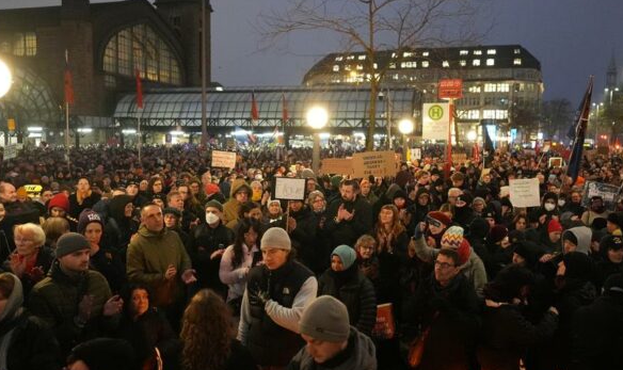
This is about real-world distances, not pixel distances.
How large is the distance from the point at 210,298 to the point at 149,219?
2.59m

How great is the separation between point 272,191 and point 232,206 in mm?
1924

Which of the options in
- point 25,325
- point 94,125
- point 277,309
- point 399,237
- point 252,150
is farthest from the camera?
point 94,125

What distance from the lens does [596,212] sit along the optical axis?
923 cm

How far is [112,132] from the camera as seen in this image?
57495mm

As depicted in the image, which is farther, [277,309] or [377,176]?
[377,176]

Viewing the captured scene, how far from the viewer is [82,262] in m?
4.09

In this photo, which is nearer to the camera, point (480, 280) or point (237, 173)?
point (480, 280)

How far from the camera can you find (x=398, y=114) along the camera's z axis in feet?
164

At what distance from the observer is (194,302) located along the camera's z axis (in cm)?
319

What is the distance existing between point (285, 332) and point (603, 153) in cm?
3641

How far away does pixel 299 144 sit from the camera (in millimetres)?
72459

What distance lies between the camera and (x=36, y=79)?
4698cm

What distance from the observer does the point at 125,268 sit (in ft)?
18.7

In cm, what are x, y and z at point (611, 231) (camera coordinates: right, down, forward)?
(401, 63, 709)

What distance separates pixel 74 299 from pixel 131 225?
14.1ft

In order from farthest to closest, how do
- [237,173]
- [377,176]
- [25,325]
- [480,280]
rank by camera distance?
[237,173], [377,176], [480,280], [25,325]

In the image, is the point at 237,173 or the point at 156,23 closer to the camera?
the point at 237,173

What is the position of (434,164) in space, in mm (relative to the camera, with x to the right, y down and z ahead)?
(4795, -794, 20641)

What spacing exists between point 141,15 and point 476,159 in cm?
4502

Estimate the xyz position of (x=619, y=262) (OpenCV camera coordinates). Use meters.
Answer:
(3.17, 0.80, 5.48)

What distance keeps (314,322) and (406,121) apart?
1740cm

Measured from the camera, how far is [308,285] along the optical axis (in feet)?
14.4
